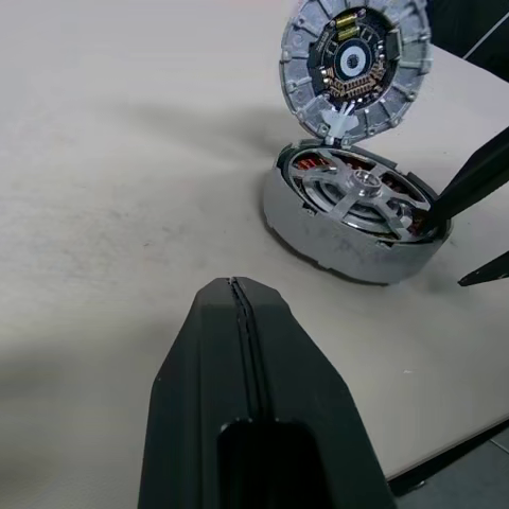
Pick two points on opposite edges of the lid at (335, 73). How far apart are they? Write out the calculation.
Real size ≈ 7.3 cm
Opposite edges: (281, 73), (425, 73)
Apparent size = 425 - 281 = 144 px
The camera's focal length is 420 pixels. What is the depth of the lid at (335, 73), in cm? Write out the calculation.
Distance = focal length * real size / apparent size = 420 * 7.3 / 144 = 21.3 cm
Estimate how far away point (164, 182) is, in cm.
21.4
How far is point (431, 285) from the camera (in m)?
0.21
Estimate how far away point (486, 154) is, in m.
0.17
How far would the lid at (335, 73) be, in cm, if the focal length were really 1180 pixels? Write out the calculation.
Distance = focal length * real size / apparent size = 1180 * 7.3 / 144 = 59.8 cm
